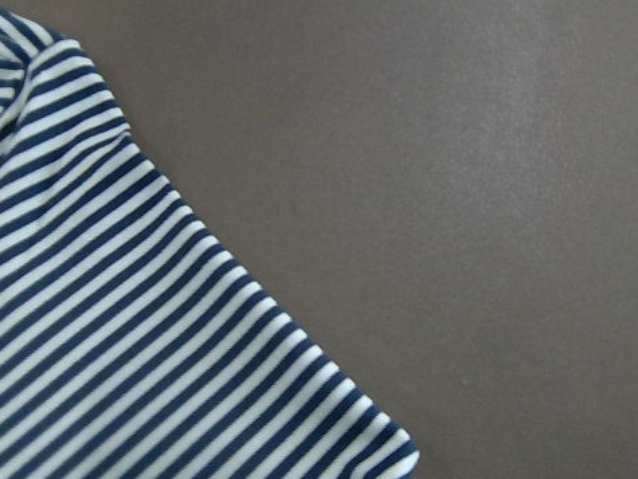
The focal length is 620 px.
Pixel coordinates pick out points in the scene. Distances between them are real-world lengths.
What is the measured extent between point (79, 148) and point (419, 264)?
0.11m

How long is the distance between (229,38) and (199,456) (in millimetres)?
127

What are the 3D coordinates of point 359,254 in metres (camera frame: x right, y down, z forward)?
(0.012, 0.004, 0.179)

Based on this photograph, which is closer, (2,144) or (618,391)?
(618,391)

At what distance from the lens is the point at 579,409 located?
0.17 meters

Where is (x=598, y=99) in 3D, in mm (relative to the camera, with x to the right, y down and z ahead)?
(86, -43, 188)

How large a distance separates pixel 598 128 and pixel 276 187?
3.92 inches

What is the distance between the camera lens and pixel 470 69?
0.635 feet

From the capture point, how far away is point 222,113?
7.64 inches

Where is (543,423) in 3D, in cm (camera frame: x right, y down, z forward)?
(6.0, 4.9, 16.4)

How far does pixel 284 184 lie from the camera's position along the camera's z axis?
18.6 cm

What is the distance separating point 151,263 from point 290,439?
0.208 feet

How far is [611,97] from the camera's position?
189 mm

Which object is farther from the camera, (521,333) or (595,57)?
(595,57)

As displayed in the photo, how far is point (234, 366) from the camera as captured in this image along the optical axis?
0.17 m

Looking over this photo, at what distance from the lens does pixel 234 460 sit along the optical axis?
6.40 inches

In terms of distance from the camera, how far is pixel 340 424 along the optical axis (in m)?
0.16

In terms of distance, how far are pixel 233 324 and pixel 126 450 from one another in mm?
42

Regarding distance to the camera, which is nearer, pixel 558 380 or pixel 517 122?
pixel 558 380

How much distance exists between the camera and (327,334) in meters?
0.17

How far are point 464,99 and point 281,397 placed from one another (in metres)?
0.10
